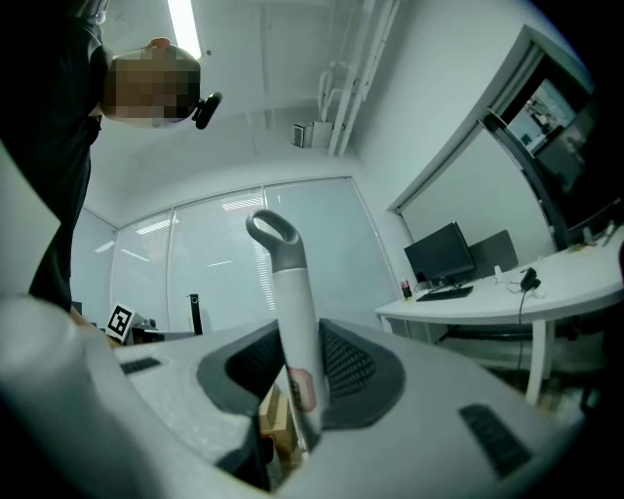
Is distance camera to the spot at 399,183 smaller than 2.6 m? yes
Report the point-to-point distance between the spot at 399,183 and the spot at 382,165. roughly 0.35 m
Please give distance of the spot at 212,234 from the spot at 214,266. Around 0.35 m.
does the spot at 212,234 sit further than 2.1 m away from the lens no
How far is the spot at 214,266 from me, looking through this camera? It's about 1.27 m away.
